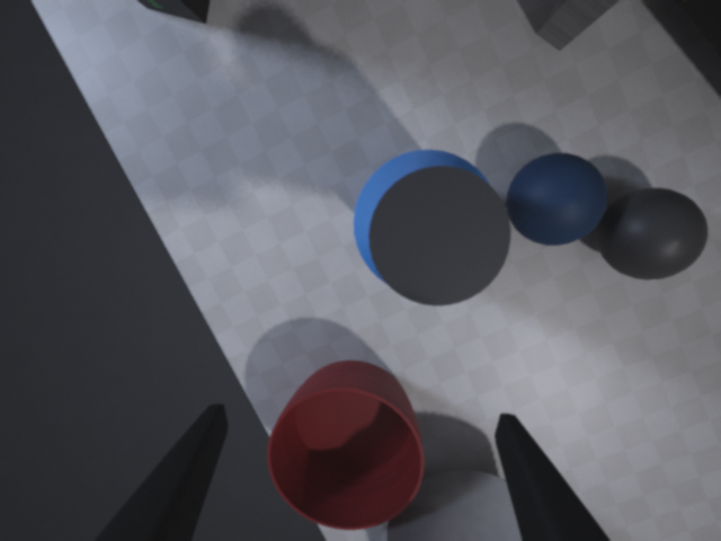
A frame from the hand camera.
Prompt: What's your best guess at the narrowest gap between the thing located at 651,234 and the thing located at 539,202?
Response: 0.004 m

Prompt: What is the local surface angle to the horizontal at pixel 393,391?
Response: 85 deg

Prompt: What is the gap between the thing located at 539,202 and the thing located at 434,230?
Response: 0.019 m

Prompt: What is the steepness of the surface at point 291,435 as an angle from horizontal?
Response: 82 deg

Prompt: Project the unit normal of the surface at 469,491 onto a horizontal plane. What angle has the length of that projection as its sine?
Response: 90 deg

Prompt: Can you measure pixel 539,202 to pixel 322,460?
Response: 0.175 m

